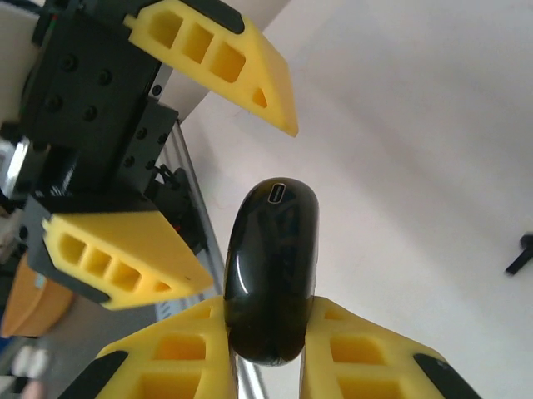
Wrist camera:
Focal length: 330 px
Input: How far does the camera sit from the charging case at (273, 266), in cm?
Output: ~6.6 cm
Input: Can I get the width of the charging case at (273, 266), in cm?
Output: ~2.0 cm
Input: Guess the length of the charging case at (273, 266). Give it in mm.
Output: ~42 mm
